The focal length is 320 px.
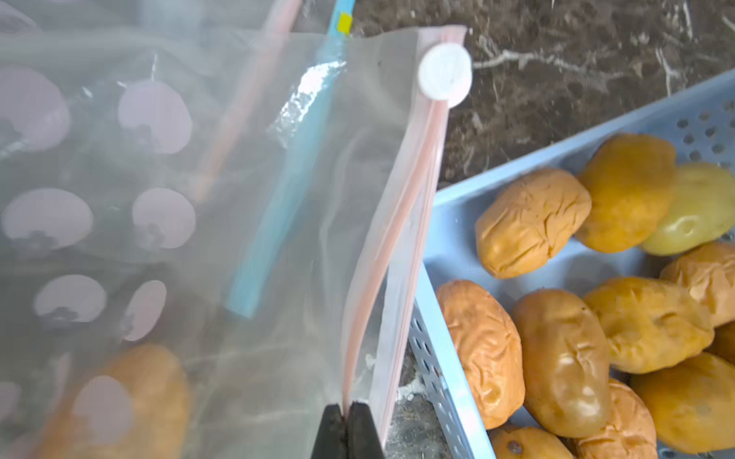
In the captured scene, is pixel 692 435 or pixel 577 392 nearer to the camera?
pixel 577 392

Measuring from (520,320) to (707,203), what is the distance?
0.18m

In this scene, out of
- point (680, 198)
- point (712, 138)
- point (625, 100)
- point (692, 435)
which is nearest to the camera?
point (692, 435)

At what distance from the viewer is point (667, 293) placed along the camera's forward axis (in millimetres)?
249

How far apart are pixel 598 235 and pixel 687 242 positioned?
0.08m

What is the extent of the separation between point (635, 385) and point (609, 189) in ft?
0.49

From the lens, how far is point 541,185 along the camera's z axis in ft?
0.76

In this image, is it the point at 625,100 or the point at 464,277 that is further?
the point at 625,100

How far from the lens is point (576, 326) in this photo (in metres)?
0.21

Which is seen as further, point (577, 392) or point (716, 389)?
point (716, 389)

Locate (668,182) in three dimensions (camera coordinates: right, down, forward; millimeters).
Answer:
(216, -31, 249)

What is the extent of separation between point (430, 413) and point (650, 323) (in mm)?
163

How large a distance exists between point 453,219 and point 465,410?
0.14 m

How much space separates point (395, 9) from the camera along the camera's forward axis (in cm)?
27.5

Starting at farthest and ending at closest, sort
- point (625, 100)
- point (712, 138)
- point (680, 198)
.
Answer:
1. point (625, 100)
2. point (712, 138)
3. point (680, 198)

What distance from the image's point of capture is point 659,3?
0.37 meters

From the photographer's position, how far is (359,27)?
26.2 cm

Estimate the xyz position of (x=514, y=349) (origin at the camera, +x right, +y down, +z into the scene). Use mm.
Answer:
(93, 72, 209)

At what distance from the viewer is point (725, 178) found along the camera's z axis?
279mm

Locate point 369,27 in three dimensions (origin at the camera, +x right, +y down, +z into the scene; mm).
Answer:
(1, -152, 265)

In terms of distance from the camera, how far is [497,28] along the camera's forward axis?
0.996ft

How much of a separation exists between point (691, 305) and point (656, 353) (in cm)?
4.9

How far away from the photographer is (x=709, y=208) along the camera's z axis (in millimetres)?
273
